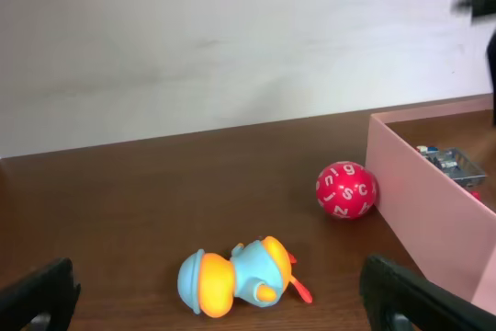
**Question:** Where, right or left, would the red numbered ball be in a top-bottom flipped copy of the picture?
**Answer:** right

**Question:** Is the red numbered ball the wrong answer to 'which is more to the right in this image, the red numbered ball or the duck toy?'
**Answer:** no

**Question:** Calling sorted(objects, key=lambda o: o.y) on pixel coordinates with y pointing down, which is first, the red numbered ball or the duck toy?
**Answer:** the red numbered ball

